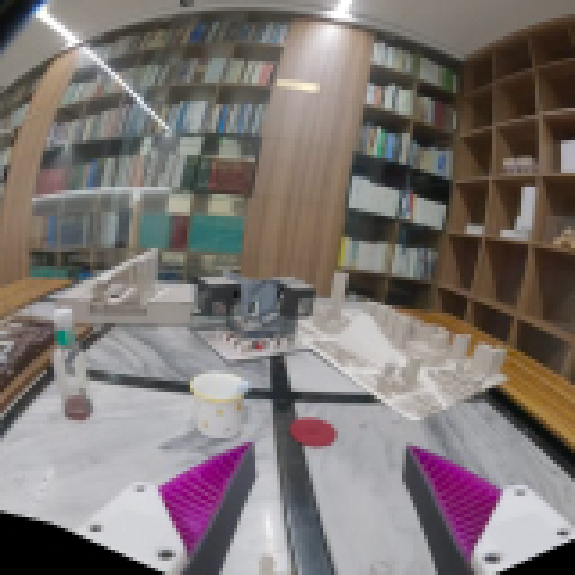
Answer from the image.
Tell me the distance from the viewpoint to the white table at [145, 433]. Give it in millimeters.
That's 474 mm.
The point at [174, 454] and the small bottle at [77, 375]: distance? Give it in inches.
I'd say 9.0 in.
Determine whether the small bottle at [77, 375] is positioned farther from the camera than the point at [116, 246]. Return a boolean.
false
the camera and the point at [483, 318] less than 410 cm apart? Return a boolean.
true
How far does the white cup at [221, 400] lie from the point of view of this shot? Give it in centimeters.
Close to 47.3 cm.
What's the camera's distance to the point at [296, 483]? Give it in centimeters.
Roughly 40.7 cm.
